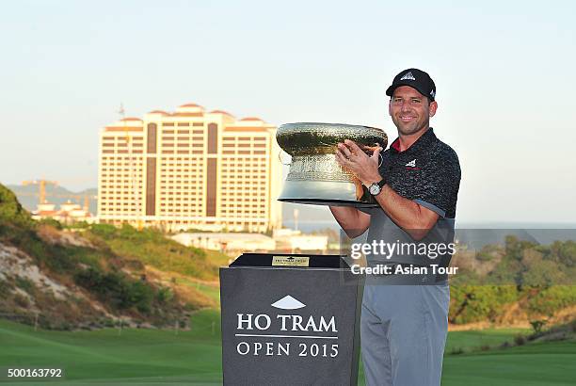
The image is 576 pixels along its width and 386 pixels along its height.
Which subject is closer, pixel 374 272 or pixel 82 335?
pixel 374 272

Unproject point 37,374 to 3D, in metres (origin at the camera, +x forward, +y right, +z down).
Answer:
(10.00, -2.76, 2.00)

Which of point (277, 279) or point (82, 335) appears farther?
point (82, 335)

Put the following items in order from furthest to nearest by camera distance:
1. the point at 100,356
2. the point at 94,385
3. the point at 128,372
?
the point at 100,356 → the point at 128,372 → the point at 94,385

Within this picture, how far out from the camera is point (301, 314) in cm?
315

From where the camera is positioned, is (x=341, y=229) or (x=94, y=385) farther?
(x=94, y=385)

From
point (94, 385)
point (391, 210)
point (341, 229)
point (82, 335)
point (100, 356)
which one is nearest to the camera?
point (391, 210)

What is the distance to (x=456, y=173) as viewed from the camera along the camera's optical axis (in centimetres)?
297

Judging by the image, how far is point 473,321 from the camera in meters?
18.2

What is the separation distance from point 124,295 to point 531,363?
1626 cm

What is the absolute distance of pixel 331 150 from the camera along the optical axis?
2951 mm

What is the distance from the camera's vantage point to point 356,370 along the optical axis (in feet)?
10.9

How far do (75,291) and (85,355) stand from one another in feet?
33.0

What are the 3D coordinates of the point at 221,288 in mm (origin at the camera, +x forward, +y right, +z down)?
(3168, -232, 333)

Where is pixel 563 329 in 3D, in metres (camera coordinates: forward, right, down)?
(14.38, 4.36, 2.17)

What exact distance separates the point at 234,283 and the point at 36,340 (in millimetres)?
11500

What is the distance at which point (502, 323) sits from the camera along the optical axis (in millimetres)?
17109

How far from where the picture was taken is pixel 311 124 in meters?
2.94

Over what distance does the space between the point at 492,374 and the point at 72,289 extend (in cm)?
1583

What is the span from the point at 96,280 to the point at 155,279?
6.22 m

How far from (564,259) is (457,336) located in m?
4.81

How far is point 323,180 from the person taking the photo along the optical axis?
297cm

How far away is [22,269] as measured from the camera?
74.7 ft
